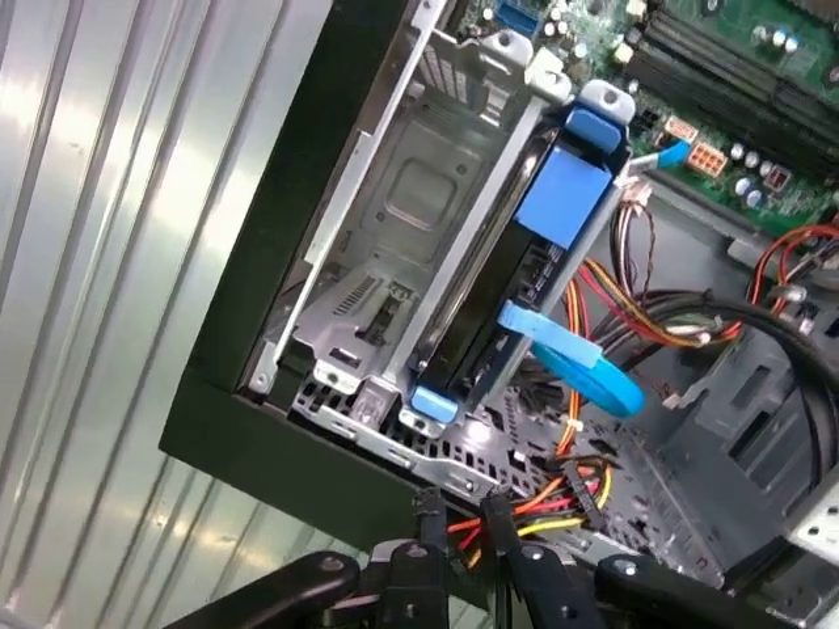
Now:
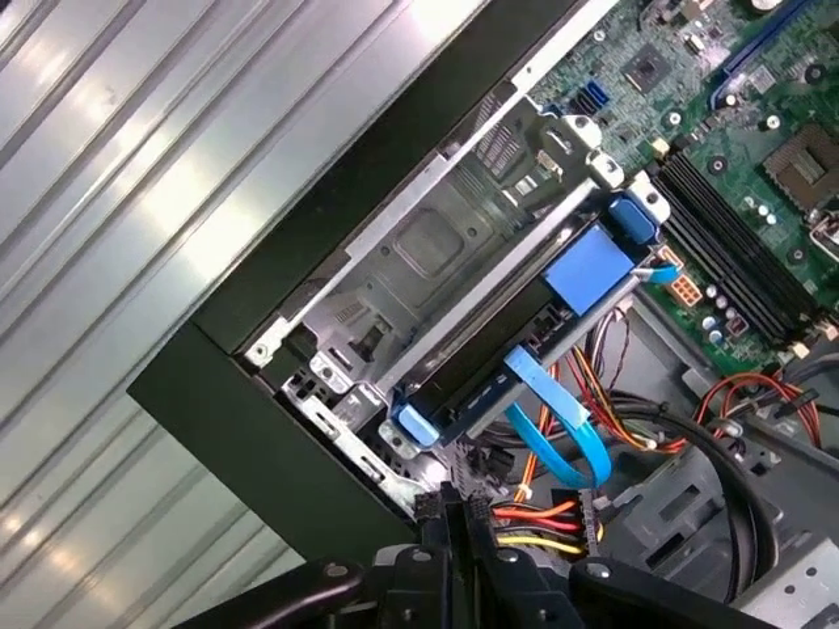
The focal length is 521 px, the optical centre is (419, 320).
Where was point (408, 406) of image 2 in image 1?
[419, 388]
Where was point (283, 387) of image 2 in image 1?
[293, 405]
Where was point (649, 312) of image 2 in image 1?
[674, 193]
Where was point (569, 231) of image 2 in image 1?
[534, 159]
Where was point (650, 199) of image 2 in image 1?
[609, 99]
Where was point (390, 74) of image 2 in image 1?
hidden
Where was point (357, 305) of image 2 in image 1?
[366, 283]
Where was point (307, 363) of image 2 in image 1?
[310, 375]
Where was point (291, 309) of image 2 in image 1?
[276, 330]
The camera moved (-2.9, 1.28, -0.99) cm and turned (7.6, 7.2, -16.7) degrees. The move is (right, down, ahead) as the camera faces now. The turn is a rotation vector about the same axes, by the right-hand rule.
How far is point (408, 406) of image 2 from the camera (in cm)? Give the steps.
Same point in image 1: (419, 388)
Lens distortion: small
Corrected for the turn = (419, 388) rotated by (-7.6, -7.2, 16.7) degrees = (323, 447)
Disparity in x = 323 − 408 = -85 px
Pixels from centre = 323 − 419 = -96 px
Depth = (focal length × move right − pixels from centre × move ahead) / disparity = (521 × (-2.9) − (-96) × (-0.99)) / (-85) = (-1510.9 − 95.04) / (-85) = -1605.94 / (-85) = 18.9 cm
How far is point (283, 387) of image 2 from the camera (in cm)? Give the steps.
Same point in image 1: (293, 405)
Lens distortion: small
Corrected for the turn = (293, 405) rotated by (-7.6, -7.2, 16.7) degrees = (186, 429)
Disparity in x = 186 − 283 = -97 px
Pixels from centre = 186 − 419 = -233 px
Depth = (focal length × move right − pixels from centre × move ahead) / disparity = (521 × (-2.9) − (-233) × (-0.99)) / (-97) = (-1510.9 − 230.67) / (-97) = -1741.57 / (-97) = 18.0 cm
